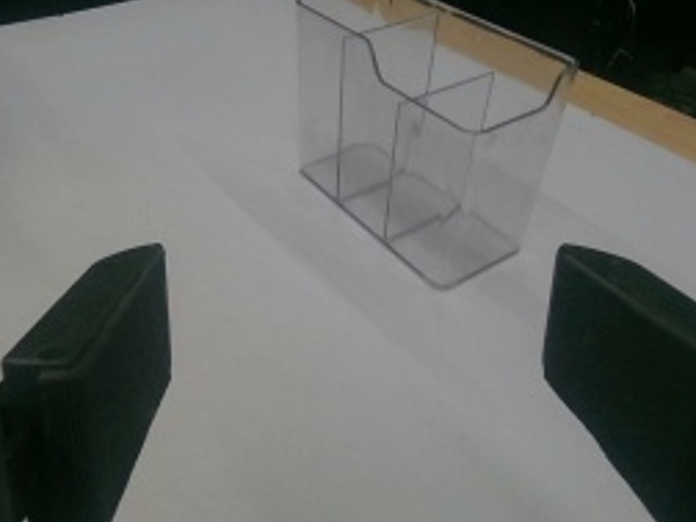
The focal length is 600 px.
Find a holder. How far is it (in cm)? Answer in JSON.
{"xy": [426, 128], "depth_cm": 25.1}
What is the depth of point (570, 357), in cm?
9.3
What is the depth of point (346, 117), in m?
0.299
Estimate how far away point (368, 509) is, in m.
0.206
